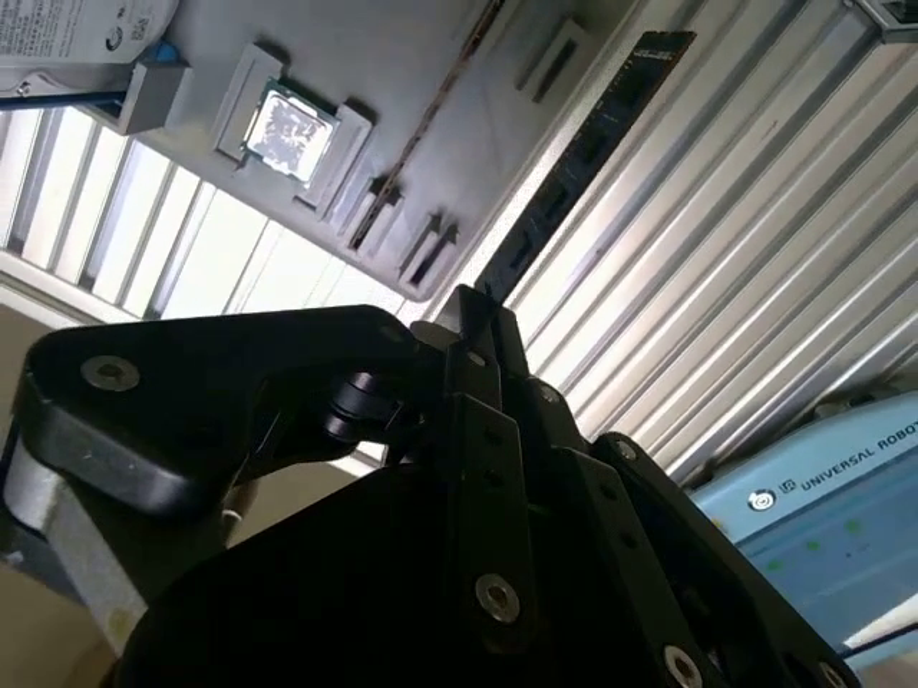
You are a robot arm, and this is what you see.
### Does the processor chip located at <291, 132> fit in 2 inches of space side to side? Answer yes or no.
yes

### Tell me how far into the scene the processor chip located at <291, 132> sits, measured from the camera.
It's about 27 centimetres away.

